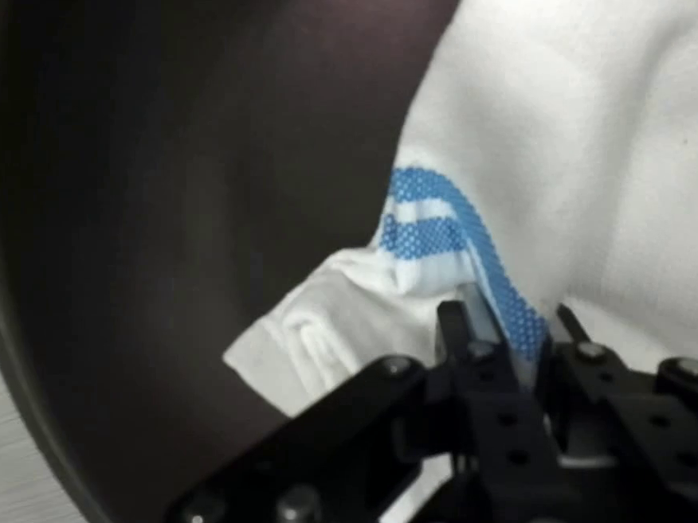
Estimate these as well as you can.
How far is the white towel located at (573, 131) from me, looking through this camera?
~142 mm

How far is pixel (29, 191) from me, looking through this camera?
~163 mm

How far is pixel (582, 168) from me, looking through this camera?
~143 mm

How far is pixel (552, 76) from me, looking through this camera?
~140 mm

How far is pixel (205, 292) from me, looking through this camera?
~200 mm

